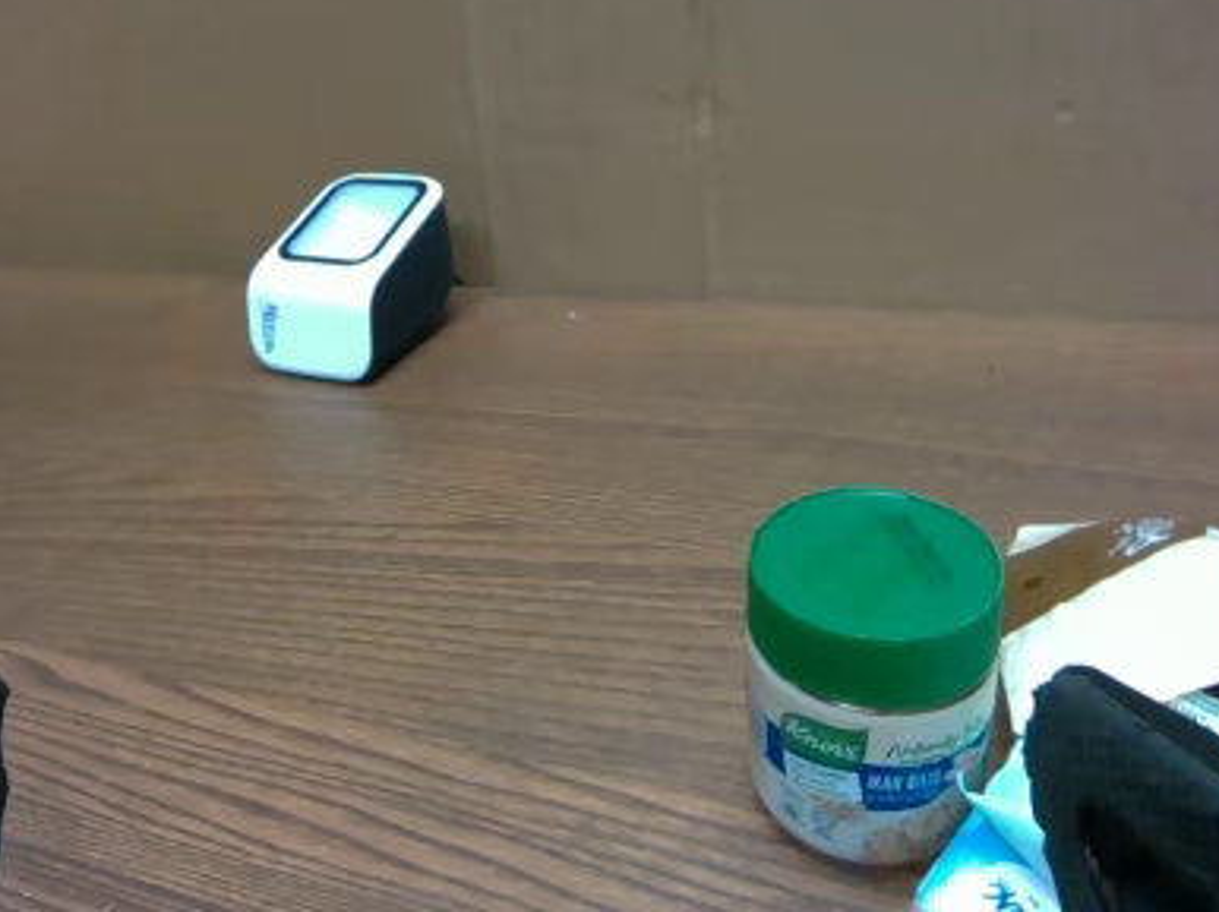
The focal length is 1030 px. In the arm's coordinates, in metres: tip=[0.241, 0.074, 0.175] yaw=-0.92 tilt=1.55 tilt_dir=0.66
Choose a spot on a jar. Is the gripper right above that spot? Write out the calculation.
Jar: at (876, 569)
Spot straight below the gripper: below the image
Error right in the image ≈ 0.076 m
Error up in the image ≈ 0.144 m
Image right, in the arm's axes = (cos(yaw), sin(yaw)) = (cos(-0.92), sin(-0.92)) = (0.606, -0.796)
Image up, in the arm's axes = (-sin(yaw), cos(yaw)) = (0.796, 0.606)
Move = error right * image right + error up * image up = 0.076 * (0.606, -0.796) + 0.144 * (0.796, 0.606) = (0.161, 0.027) m
New position = tip + move = (0.241, 0.074) + (0.161, 0.027) = (0.402, 0.101) m
Distance to move = sqrt(0.161^2 + 0.027^2) = 0.163 m
Lined up (within 0.02 m)? 0.163 >= 0.02, so no
